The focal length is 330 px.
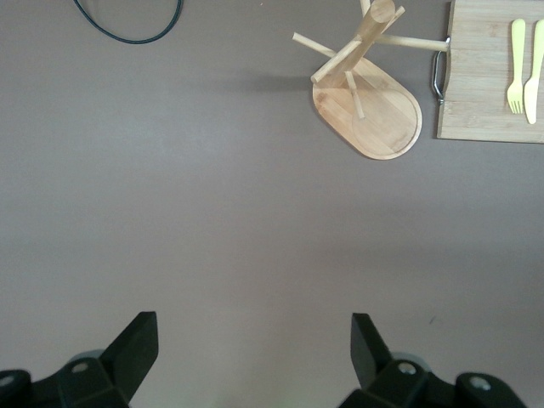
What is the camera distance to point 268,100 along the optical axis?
0.608 metres

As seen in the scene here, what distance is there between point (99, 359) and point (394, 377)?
0.099 meters

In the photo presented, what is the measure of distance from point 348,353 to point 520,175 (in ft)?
1.573

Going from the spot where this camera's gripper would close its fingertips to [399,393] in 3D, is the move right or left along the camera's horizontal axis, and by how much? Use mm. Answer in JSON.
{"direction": "right", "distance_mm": 46}

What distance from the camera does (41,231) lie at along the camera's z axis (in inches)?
25.43

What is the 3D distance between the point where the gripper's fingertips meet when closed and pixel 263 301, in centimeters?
50.8

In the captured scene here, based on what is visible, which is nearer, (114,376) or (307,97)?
(114,376)

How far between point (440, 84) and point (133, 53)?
563 mm

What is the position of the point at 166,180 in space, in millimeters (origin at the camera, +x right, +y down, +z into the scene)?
(-208, -52, 629)

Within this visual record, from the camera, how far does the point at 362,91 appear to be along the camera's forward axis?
592mm

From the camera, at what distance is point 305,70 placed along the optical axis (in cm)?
60.0

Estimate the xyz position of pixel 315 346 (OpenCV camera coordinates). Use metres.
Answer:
(0.083, 0.282, 0.667)

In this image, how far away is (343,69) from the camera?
1.621 ft

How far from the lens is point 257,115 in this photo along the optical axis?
611mm

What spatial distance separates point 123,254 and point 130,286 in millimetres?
67

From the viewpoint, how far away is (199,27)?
0.593m

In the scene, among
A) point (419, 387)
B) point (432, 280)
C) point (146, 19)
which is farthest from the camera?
point (432, 280)

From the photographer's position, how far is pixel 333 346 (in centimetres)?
66.7

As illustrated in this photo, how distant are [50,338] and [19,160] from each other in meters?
0.367

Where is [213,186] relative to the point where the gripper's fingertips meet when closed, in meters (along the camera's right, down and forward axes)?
(-0.106, -0.103, 0.465)

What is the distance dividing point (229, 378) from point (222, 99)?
0.561 m

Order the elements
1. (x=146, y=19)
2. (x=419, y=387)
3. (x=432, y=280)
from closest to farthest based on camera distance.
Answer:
(x=419, y=387) → (x=146, y=19) → (x=432, y=280)

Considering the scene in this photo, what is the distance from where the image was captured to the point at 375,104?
596 millimetres

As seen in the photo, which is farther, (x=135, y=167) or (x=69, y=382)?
(x=135, y=167)

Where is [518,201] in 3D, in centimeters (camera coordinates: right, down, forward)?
(46.5, -1.3, 62.3)

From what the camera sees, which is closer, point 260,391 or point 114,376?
point 114,376

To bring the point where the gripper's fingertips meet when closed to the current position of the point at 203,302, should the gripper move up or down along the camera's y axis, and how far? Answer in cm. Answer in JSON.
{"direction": "down", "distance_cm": 12.7}
